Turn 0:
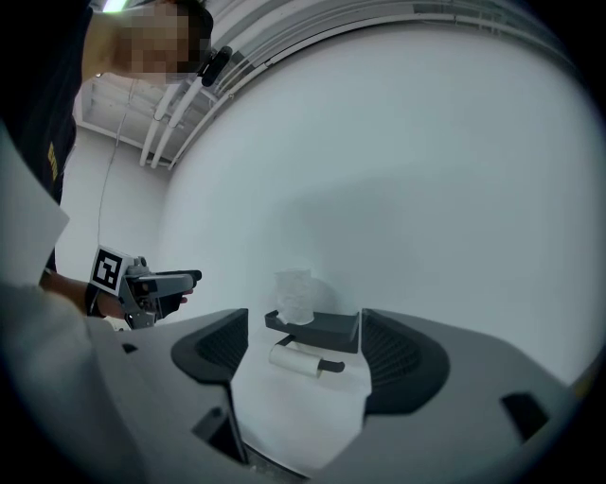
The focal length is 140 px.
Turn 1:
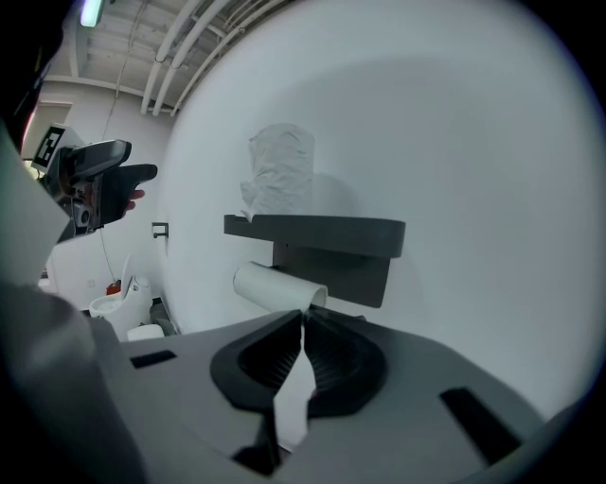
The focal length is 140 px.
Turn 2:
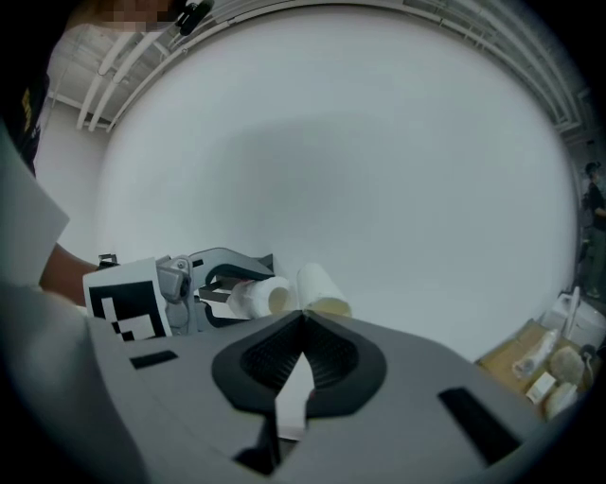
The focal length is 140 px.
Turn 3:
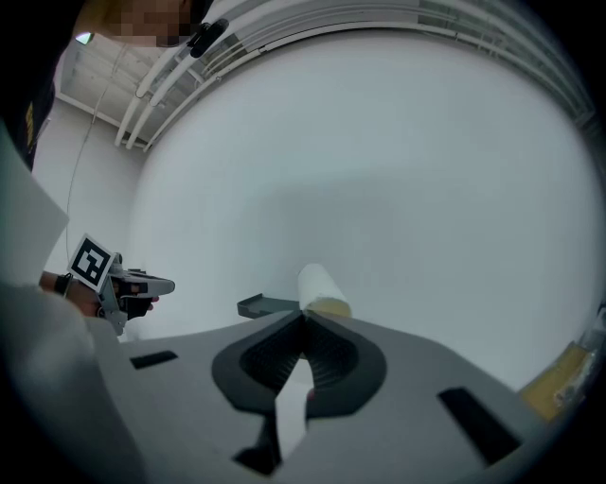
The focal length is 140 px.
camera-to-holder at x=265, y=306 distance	267 millimetres
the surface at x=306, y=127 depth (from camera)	339 millimetres
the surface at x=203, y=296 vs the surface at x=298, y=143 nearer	The surface at x=298, y=143
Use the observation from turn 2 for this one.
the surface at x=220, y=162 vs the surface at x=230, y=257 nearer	The surface at x=230, y=257
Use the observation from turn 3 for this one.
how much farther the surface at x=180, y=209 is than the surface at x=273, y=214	168 millimetres
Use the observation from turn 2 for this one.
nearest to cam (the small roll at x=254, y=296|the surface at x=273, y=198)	The small roll at x=254, y=296
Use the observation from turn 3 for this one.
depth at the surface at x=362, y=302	252 millimetres
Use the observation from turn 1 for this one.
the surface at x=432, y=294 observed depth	118 millimetres
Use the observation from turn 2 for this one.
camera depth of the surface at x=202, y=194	342 millimetres
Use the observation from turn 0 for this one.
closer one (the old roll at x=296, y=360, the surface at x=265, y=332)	The old roll at x=296, y=360
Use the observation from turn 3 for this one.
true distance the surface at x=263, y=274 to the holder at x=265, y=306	81 millimetres
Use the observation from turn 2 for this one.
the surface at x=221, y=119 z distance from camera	324 millimetres
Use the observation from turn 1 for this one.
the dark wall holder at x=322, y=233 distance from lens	84 millimetres
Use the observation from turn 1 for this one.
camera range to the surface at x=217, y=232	329 millimetres
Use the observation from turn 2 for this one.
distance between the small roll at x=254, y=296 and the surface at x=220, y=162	364 millimetres
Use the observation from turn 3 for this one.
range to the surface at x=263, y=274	327 millimetres
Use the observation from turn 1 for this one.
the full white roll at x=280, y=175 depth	120 millimetres
